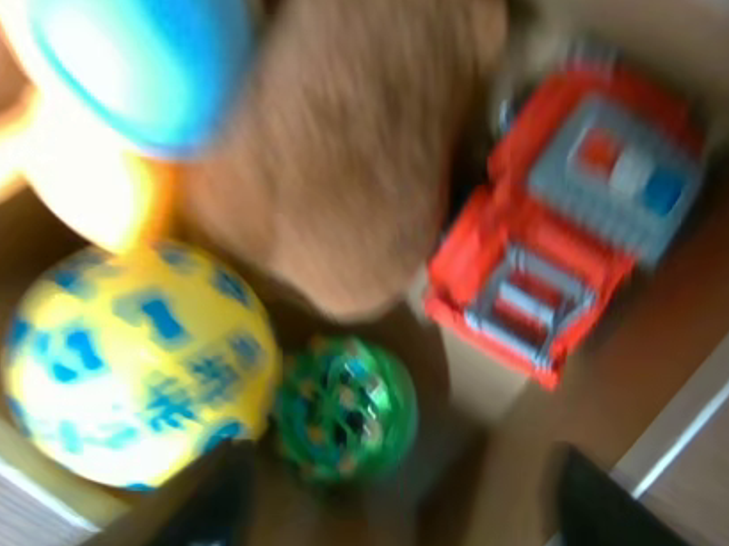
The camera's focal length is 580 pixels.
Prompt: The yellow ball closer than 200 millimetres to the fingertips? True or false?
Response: True.

